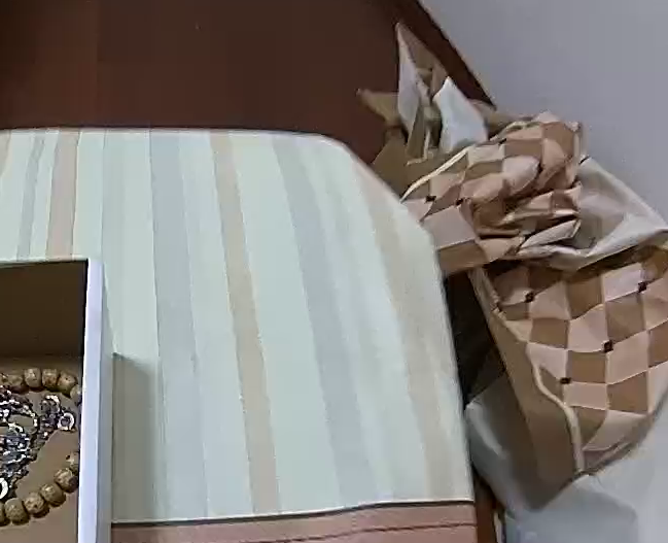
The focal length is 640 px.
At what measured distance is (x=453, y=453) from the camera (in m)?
0.302

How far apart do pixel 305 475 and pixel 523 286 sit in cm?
55.0

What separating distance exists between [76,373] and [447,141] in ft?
2.292

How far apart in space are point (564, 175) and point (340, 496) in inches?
22.26

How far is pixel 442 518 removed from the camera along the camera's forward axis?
0.913ft

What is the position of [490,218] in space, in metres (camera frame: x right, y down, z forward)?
(0.173, -0.061, 0.683)

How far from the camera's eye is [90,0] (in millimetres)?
1368

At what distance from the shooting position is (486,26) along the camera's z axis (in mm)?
1203

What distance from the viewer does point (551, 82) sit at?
3.365 ft

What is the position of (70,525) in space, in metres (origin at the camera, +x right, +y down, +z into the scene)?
(-0.108, 0.106, 0.234)

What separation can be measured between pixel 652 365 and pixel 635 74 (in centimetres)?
43.6

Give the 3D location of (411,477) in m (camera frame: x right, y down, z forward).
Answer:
(0.039, 0.094, 0.286)

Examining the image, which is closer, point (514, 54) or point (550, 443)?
point (550, 443)

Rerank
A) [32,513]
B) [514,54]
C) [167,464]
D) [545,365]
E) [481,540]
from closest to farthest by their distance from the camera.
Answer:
[32,513], [167,464], [545,365], [481,540], [514,54]

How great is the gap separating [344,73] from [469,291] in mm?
755

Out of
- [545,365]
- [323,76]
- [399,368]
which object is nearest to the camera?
[399,368]

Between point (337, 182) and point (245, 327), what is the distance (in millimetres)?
116

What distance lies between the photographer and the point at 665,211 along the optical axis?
2.608 feet

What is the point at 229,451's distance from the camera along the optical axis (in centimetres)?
27.4

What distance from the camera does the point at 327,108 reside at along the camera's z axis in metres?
1.228

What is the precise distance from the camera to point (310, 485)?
27.3cm

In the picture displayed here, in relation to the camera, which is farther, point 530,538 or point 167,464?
point 530,538

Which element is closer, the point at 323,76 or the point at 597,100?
the point at 597,100
